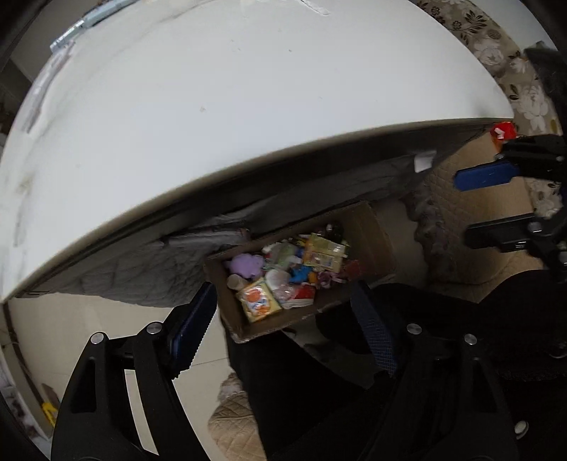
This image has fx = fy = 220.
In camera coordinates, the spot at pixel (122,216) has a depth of 85 mm.
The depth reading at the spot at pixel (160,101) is 96 mm.
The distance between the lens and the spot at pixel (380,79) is 109 mm.
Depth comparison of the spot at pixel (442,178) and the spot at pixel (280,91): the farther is the spot at pixel (442,178).
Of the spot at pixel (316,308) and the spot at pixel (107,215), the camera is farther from the spot at pixel (316,308).
